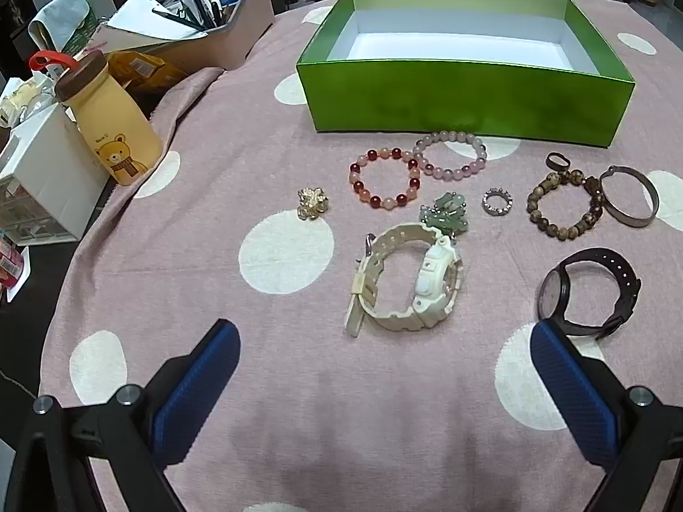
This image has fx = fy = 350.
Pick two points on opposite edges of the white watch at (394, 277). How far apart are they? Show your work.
Actual size ≈ 6.6 cm
Edges: (352, 282), (462, 271)
Apparent size = √((462 - 352)² + (282 - 271)²) = 111 px
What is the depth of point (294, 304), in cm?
22.2
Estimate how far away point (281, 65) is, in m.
0.403
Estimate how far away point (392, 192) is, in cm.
26.8
